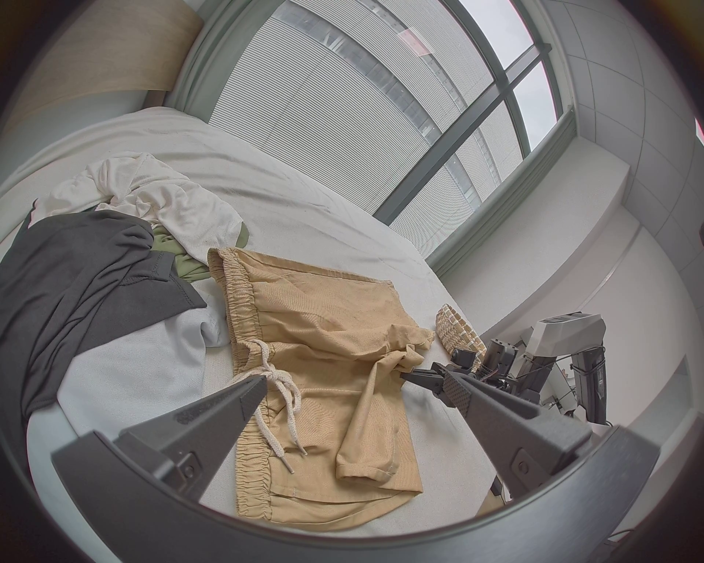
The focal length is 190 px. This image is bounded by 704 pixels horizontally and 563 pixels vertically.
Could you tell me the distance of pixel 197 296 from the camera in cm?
17.5

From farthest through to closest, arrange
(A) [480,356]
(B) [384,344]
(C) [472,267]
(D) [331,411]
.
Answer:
(C) [472,267] → (A) [480,356] → (B) [384,344] → (D) [331,411]

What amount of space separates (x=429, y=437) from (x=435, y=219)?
1665 mm

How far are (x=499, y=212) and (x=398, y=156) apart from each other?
1.26 metres

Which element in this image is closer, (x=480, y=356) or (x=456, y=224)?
(x=480, y=356)

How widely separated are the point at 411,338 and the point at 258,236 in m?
0.36

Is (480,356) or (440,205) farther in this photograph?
(440,205)

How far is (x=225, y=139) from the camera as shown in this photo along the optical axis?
1.928 feet

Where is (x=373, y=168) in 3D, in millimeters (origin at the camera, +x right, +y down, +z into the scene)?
(156, -805, 1207)

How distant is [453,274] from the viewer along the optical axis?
2002mm

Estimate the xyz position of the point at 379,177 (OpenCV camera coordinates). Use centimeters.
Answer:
(20.8, -76.5, 127.4)

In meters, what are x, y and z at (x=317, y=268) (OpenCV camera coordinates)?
(-0.069, -0.028, 0.385)

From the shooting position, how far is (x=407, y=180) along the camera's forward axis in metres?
1.32

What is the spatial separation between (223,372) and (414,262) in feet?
3.59

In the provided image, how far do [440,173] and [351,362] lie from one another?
5.040 ft

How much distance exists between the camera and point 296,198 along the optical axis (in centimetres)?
59.2

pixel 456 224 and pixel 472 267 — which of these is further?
pixel 472 267

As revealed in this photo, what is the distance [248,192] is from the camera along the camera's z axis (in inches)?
16.51

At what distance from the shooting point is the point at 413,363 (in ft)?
0.98

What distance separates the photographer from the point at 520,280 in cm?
148.9

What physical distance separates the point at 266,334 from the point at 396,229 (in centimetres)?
150.9

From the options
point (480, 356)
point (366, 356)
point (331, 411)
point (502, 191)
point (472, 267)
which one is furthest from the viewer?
point (472, 267)

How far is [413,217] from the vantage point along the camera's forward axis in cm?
150.2
